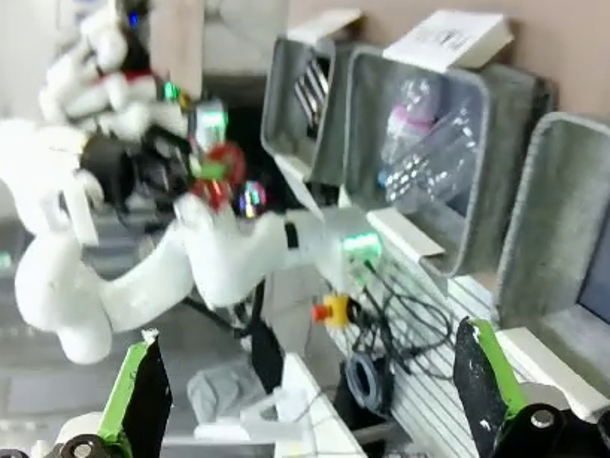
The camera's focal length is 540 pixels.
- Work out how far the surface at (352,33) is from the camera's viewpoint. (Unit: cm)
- The depth is 89.6 centimeters.
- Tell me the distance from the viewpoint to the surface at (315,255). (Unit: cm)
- Estimated at 113.1 centimeters.
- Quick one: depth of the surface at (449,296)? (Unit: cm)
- Close to 94.0 centimeters.
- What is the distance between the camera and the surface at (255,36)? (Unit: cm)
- 263.0 centimeters.
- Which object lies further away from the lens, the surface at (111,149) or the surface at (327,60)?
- The surface at (327,60), I'd say.
